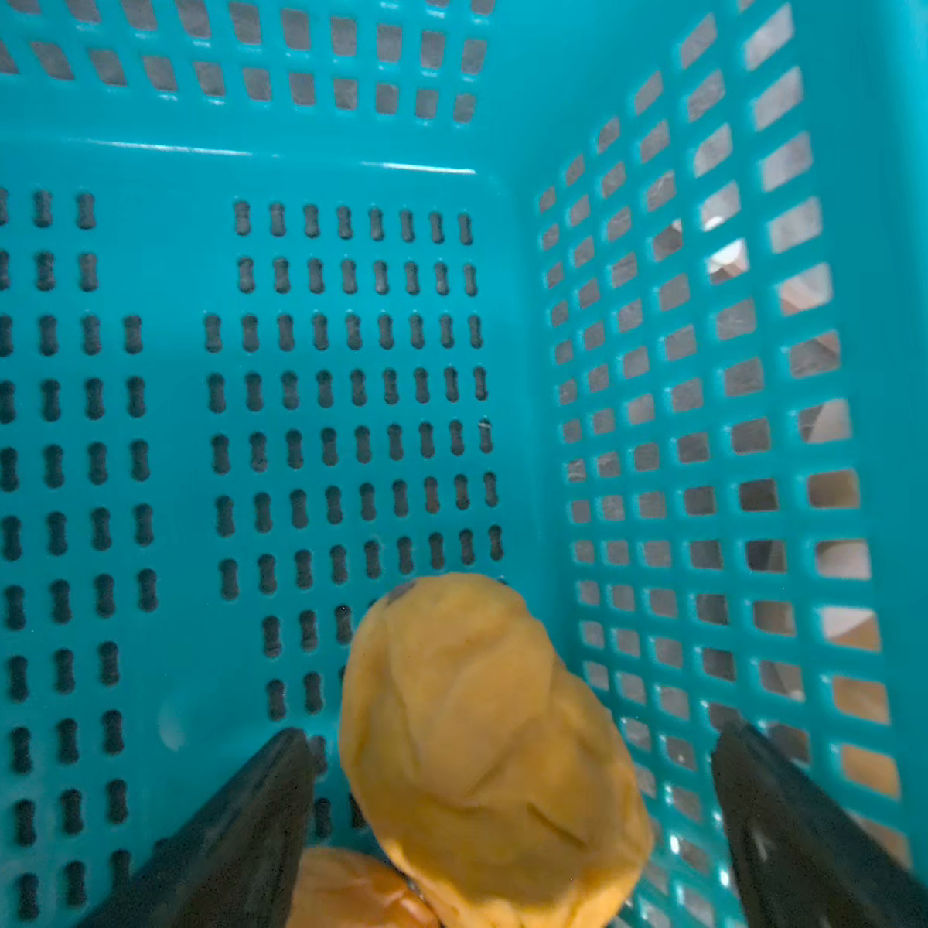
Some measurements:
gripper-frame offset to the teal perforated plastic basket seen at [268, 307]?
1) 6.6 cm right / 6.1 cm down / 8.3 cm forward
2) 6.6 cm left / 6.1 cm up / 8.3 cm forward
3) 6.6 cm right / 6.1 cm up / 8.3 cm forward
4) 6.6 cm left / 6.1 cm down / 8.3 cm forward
2
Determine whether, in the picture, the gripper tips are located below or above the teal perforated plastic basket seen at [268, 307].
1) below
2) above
1
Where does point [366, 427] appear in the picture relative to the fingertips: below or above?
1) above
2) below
1
